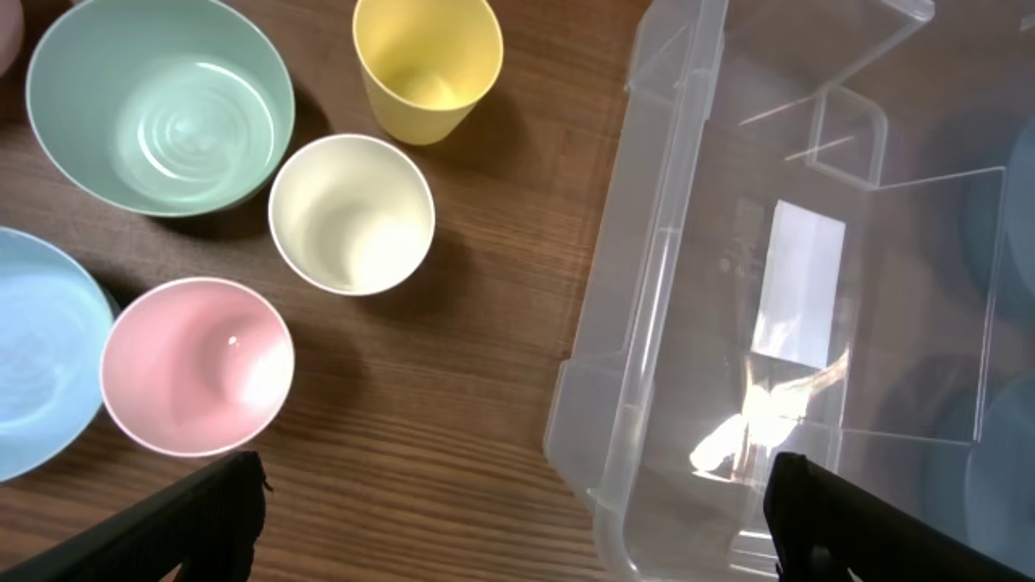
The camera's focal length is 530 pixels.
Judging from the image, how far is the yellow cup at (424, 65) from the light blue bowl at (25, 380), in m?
The distance is about 0.288 m.

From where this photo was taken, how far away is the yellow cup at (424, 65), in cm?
That's 34.1 cm.

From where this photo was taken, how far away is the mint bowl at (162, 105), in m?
Roughly 0.305 m from the viewpoint.

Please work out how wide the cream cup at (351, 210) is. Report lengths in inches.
I'd say 3.1 in.

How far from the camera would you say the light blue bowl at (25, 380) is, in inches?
Estimated at 10.9 in.

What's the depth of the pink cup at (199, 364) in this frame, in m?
About 0.295 m.

